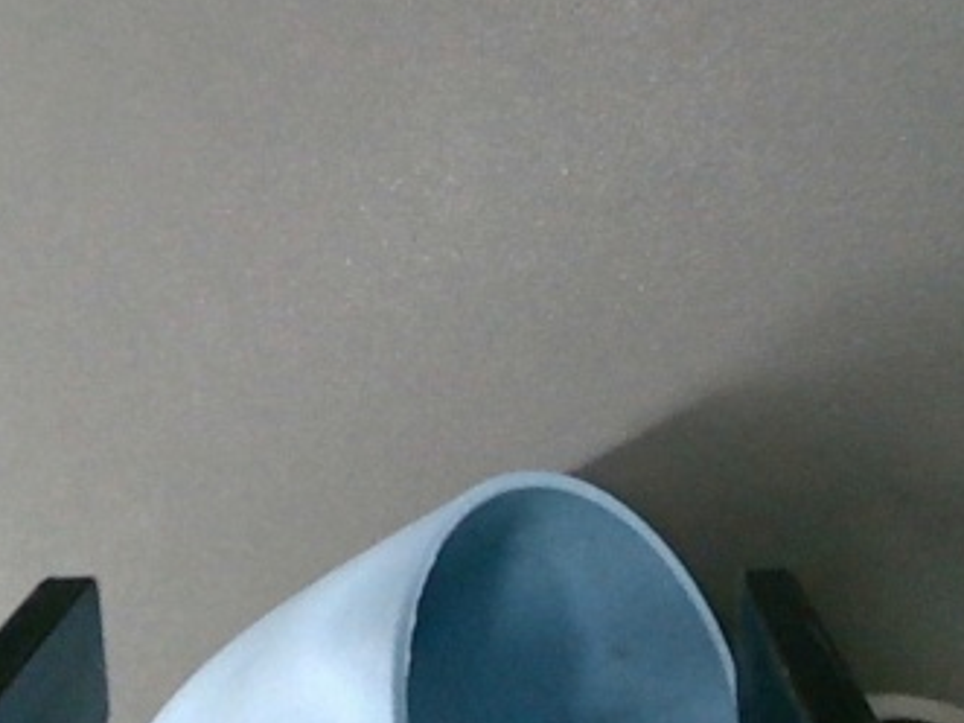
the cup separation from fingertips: 4.7 centimetres
